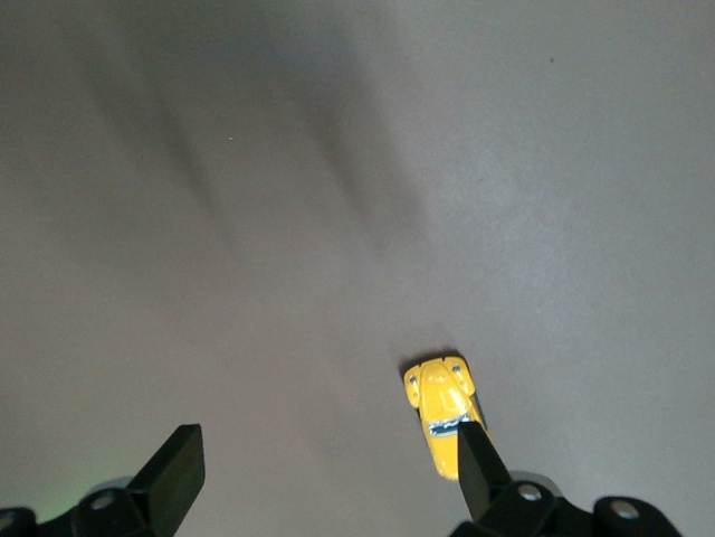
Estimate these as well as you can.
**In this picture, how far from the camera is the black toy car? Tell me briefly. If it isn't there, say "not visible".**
not visible

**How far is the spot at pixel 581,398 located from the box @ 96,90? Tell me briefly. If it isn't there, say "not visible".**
not visible

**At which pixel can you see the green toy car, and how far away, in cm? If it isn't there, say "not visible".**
not visible

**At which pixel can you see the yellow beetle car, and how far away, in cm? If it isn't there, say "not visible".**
444,411, 30 cm

